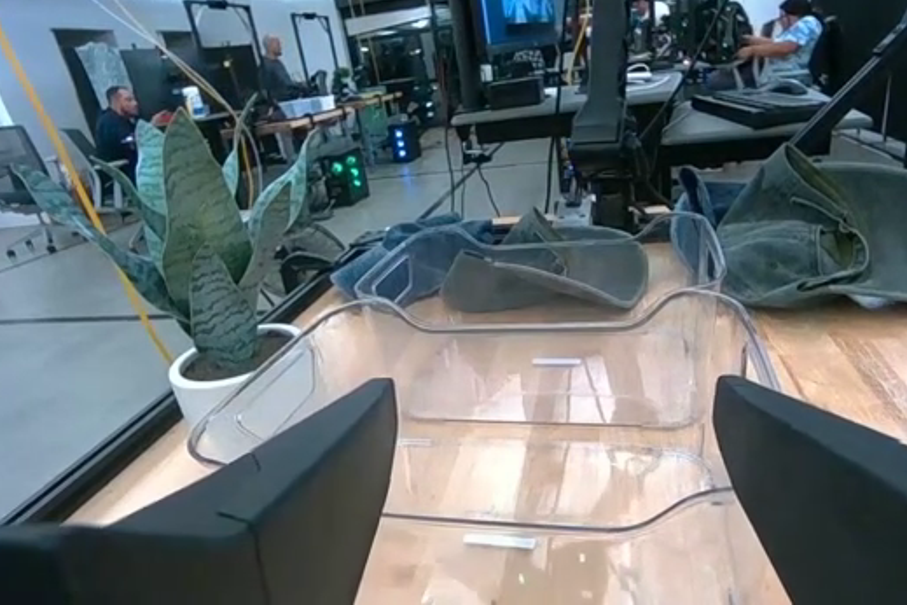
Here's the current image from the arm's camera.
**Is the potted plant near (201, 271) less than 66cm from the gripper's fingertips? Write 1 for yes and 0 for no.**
1

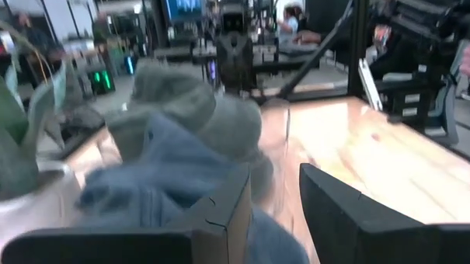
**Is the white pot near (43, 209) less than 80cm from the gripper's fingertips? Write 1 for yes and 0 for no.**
1

